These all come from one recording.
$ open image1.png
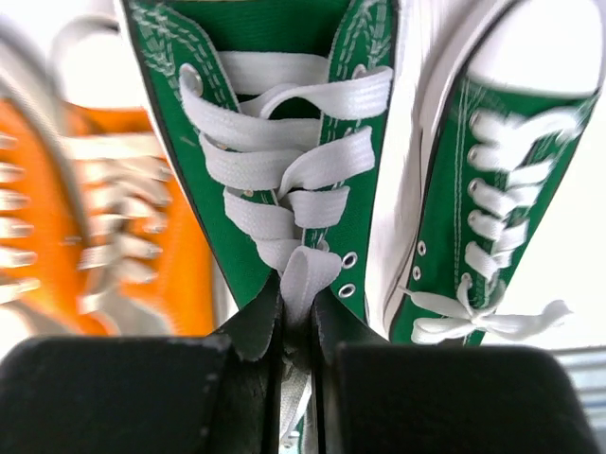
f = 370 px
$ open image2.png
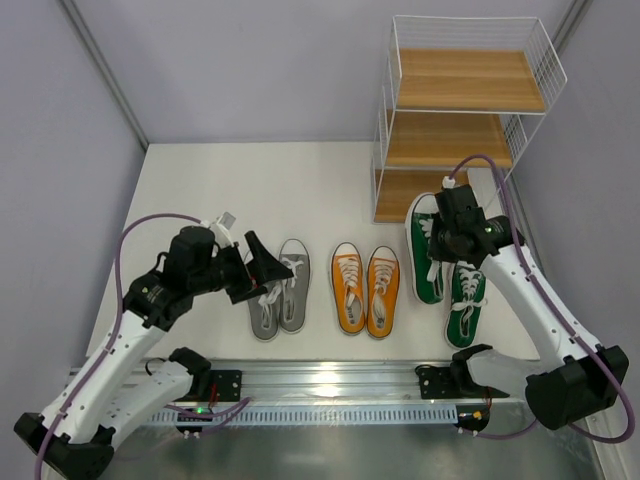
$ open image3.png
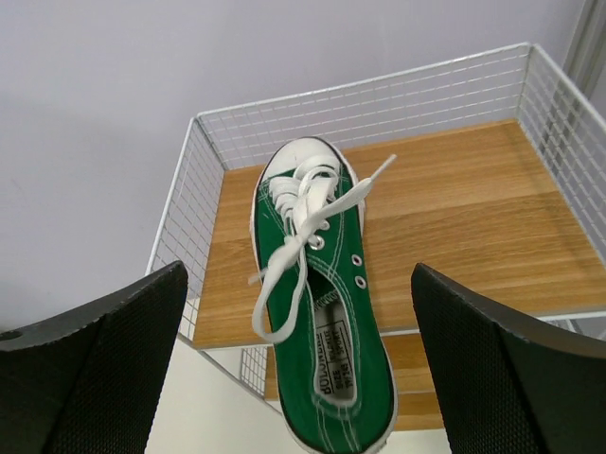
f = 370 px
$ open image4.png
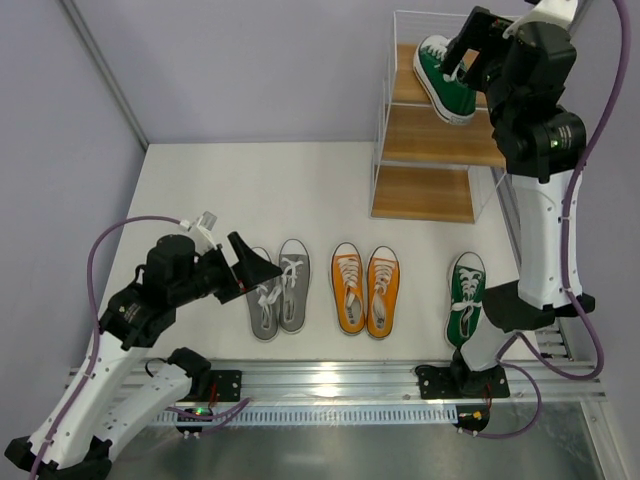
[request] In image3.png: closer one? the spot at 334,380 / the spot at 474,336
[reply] the spot at 474,336
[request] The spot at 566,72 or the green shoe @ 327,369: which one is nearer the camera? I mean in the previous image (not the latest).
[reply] the green shoe @ 327,369
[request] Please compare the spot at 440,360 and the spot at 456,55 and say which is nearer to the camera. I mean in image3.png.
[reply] the spot at 440,360
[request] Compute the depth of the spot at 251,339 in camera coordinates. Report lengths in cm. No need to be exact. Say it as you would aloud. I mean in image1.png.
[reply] eight centimetres
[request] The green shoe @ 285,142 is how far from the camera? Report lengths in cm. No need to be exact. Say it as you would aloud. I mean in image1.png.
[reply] ten centimetres
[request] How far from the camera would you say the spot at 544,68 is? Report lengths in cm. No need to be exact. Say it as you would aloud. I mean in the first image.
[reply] eighteen centimetres
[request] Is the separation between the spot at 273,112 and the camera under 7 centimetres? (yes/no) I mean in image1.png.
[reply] no
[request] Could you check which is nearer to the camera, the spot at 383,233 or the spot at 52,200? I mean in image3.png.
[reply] the spot at 383,233
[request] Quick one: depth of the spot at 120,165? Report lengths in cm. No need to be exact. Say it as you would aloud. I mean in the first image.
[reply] twenty centimetres
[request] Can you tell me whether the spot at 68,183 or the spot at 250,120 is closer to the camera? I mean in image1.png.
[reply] the spot at 250,120
